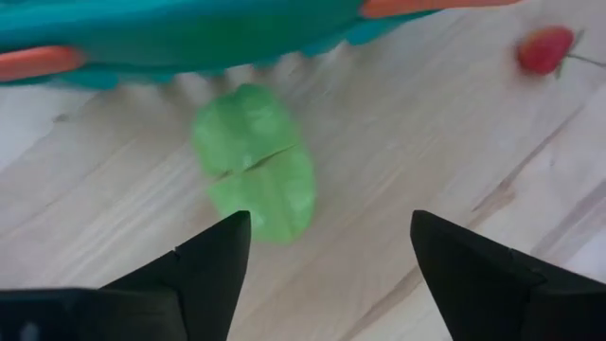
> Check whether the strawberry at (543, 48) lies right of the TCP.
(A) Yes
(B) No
(A)
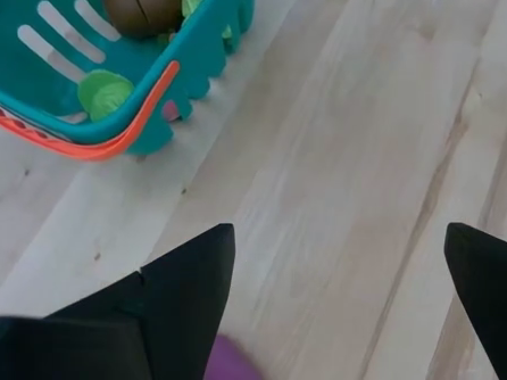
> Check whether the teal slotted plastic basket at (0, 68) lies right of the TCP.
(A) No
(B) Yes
(A)
